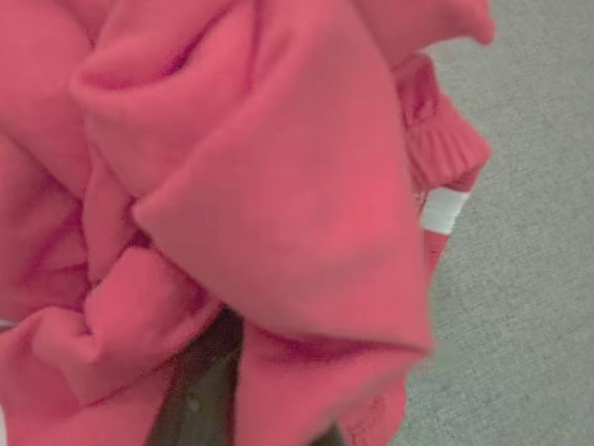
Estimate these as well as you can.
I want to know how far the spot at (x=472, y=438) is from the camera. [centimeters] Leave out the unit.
21.0

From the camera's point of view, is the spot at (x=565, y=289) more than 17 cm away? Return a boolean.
true

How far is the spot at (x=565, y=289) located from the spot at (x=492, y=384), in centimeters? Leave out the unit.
8.0

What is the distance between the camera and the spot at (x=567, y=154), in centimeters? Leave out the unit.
30.0

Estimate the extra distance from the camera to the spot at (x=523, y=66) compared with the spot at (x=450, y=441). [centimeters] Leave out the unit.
10.4

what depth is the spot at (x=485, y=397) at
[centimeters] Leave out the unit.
22.0

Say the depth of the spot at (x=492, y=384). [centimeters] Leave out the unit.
22.4

